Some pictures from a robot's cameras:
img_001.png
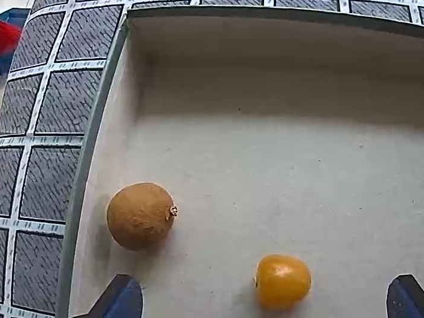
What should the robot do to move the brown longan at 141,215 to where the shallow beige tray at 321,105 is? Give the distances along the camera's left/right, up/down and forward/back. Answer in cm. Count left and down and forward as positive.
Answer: [-6.8, -4.5, 3.1]
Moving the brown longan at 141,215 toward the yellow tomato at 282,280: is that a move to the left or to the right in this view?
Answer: right
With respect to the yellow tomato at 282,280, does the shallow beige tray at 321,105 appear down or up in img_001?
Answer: up
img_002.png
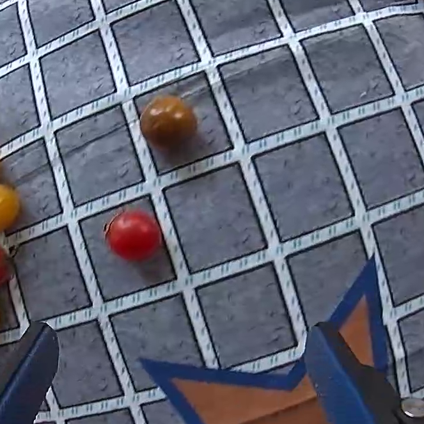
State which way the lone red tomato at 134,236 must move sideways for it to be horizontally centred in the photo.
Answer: right
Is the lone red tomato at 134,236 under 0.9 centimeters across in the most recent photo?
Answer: No.
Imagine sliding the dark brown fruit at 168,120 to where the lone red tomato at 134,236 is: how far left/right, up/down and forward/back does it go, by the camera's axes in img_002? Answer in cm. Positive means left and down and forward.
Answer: [1.3, 4.4, 0.2]
